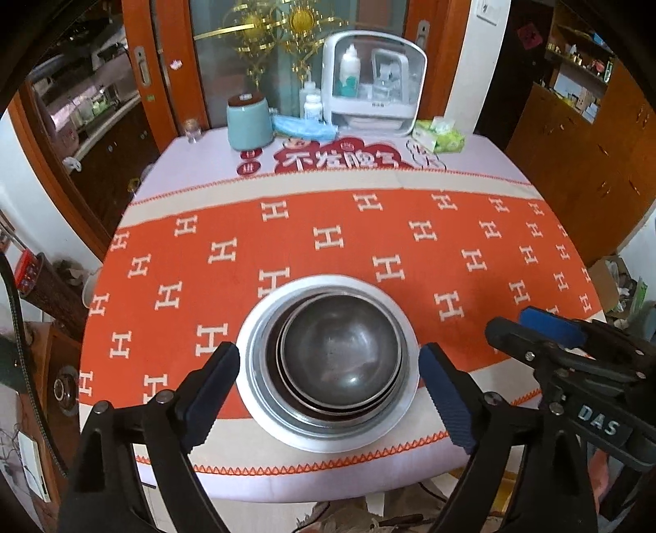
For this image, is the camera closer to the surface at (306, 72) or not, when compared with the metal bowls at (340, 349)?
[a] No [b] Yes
[a] No
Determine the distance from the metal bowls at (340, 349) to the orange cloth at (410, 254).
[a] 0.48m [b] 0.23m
[b] 0.23m
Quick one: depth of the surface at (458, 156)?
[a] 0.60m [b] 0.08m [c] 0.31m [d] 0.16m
[a] 0.60m
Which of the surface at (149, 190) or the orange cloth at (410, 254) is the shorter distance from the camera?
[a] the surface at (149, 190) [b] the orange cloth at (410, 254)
[b] the orange cloth at (410, 254)
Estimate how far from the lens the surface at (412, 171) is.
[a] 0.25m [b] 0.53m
[b] 0.53m
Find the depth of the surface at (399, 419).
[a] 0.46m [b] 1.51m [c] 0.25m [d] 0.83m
[c] 0.25m
